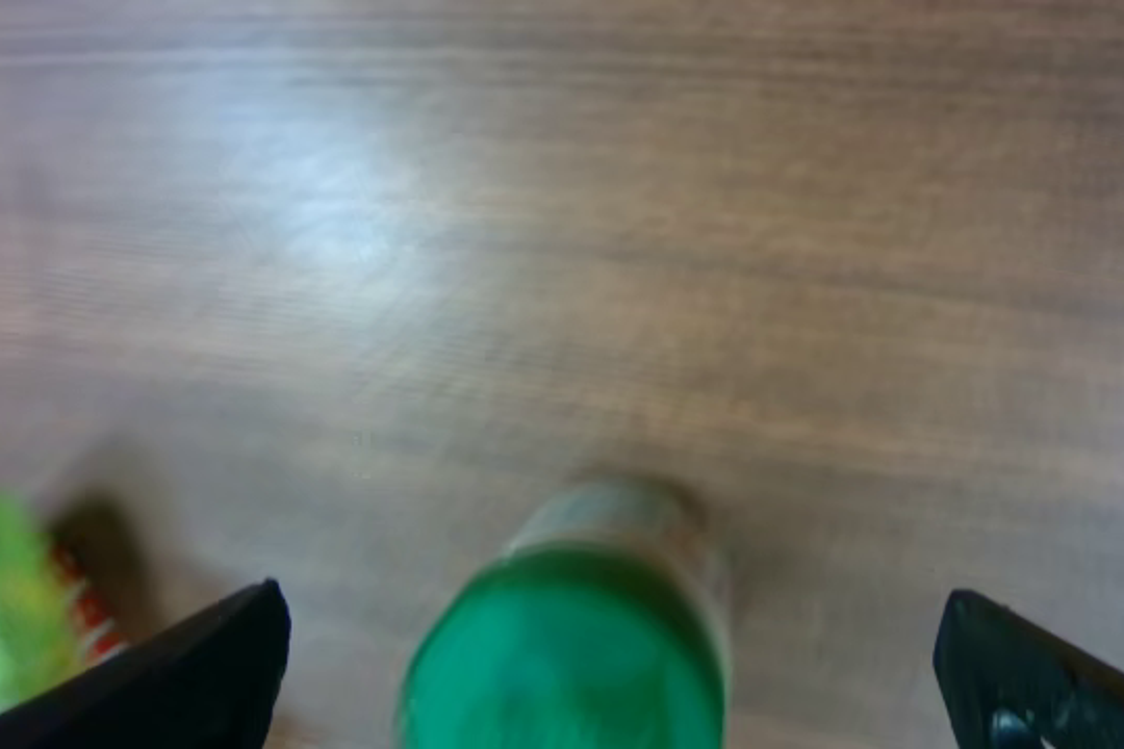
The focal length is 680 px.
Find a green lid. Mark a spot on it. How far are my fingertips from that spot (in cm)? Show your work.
Where the fingertips would meet: pixel (610, 620), depth ≈ 9.5 cm
Green lid: pixel (565, 658), depth ≈ 12.5 cm
Forward = object depth - fingertip depth = 12.5 - 9.5 = 3.0 cm
Right of the fingertips ≈ -0.8 cm
Down from the fingertips ≈ 1.8 cm
Straight-line distance = √(forward² + right² + down²) = √(3.0² + (-0.8)² + 1.8²) = 3.6 cm
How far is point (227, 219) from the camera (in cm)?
22.6
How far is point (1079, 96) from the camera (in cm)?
17.7
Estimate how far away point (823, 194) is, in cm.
19.1
